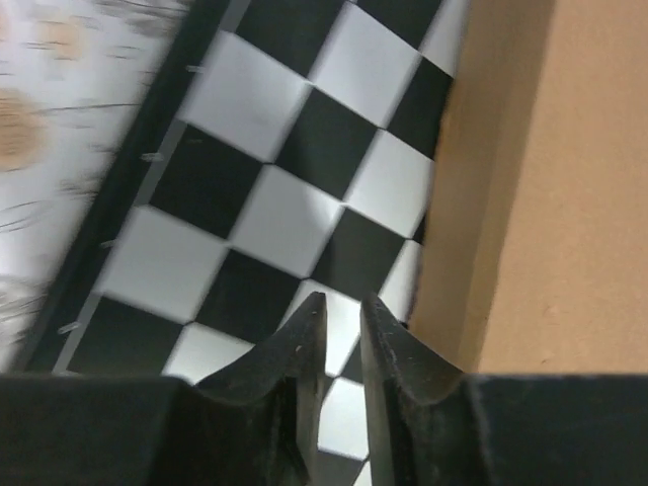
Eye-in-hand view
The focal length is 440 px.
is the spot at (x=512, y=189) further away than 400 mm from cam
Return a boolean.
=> False
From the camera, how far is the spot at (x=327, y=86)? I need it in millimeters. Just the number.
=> 175
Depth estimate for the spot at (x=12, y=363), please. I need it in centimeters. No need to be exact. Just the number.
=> 18
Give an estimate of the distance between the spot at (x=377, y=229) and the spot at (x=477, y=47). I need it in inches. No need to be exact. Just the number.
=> 3
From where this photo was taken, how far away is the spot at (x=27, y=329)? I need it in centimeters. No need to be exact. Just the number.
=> 18
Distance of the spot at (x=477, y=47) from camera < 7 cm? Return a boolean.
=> False
